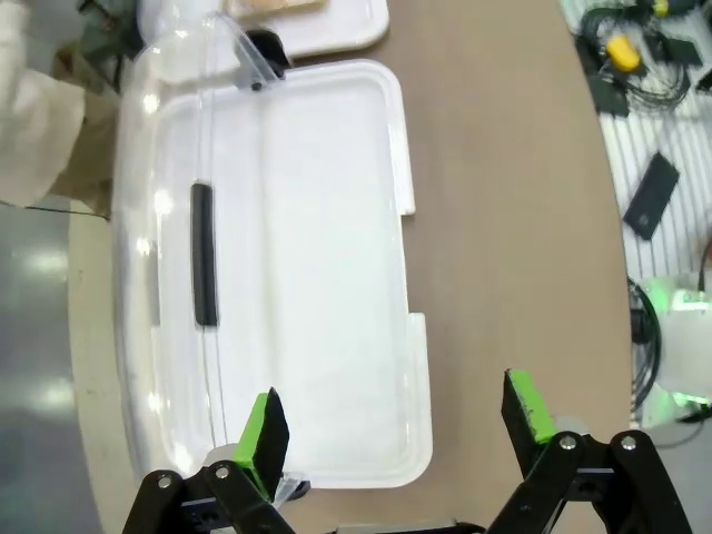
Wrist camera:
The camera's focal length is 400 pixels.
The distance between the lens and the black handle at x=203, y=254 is two hundred thirty-four millimetres.
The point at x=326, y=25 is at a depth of four hundred twenty-nine millimetres.
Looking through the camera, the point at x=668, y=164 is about five hundred seven millimetres away.
